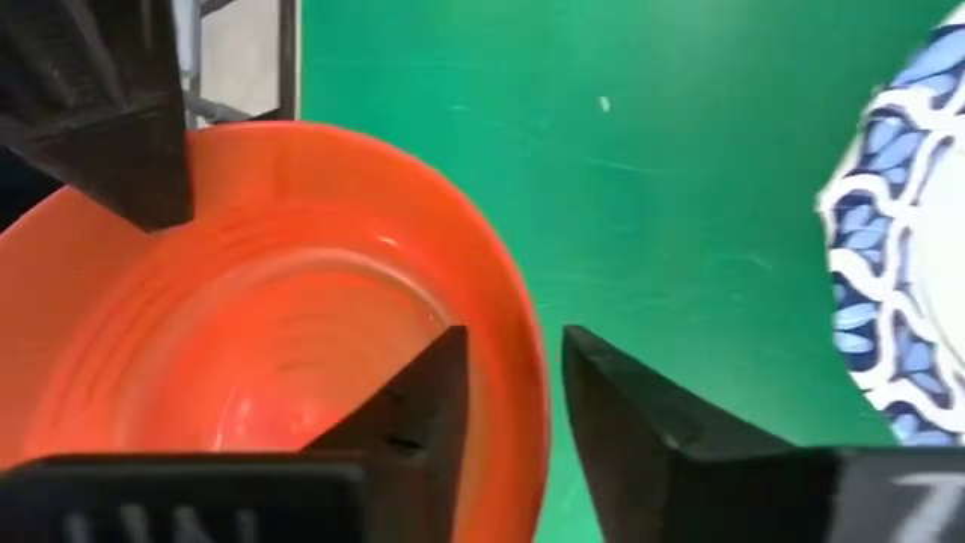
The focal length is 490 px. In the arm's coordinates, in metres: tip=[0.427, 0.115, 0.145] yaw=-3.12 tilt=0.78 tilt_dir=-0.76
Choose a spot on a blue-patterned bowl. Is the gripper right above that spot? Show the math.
Blue-patterned bowl: pixel (893, 195)
Spot straight below the gripper: (679, 354)
Gap right in the picture ≈ 0.076 m
Gap up in the picture ≈ 0.049 m
Picture right, in the arm's axes = (cos(yaw), sin(yaw)) = (cos(-3.12), sin(-3.12)) = (-1.000, -0.022)
Picture up, in the arm's axes = (-sin(yaw), cos(yaw)) = (0.022, -1.000)
Move = gap right × picture right + gap up × picture up = 0.076 × (-1.000, -0.022) + 0.049 × (0.022, -1.000) = (-0.075, -0.051) m
New position = tip + move = (0.427, 0.115) + (-0.075, -0.051) = (0.352, 0.064) m
Distance to move = √((-0.075)² + (-0.051)²) = 0.091 m
Lined up (within 0.02 m)? 0.091 ≥ 0.02, so no
